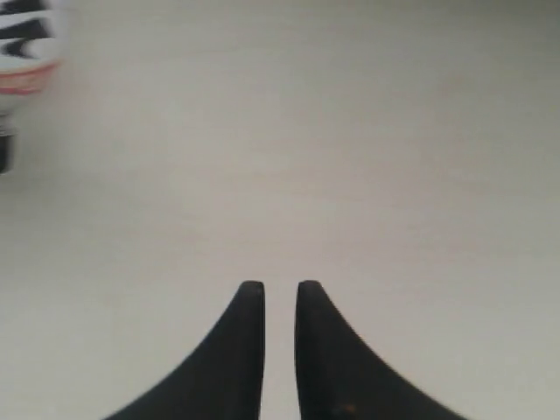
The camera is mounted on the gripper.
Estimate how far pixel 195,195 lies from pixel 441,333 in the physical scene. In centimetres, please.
13.7
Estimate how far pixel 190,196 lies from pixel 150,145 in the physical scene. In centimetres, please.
3.0
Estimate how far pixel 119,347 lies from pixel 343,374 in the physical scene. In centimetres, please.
19.3
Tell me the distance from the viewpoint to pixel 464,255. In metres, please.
0.201
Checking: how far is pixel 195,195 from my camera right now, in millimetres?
209
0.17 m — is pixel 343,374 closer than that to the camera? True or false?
True
